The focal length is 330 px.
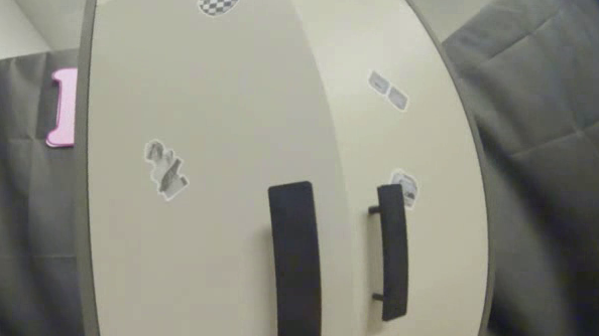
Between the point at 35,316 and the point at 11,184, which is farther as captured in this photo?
the point at 11,184

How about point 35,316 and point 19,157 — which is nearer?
point 35,316

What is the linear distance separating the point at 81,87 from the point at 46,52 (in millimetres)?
911

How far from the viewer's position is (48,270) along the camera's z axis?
593mm

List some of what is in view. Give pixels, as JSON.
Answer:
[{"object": "cabinet", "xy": [274, 223]}]

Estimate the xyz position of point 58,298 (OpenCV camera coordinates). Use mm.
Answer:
(-576, 386, 580)

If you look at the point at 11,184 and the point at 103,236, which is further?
the point at 11,184

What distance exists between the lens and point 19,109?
705 mm

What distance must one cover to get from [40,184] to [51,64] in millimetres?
514

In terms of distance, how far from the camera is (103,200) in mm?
251

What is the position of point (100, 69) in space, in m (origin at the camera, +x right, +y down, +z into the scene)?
(-0.203, -0.128, 0.284)

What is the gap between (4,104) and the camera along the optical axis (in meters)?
0.69

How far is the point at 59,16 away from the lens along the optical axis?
1.83m

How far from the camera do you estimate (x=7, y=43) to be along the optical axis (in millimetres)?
1315

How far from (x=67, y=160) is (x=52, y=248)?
29.4cm

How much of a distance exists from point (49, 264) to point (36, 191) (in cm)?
23.8

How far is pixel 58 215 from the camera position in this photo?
65.8cm

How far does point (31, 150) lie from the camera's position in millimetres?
683
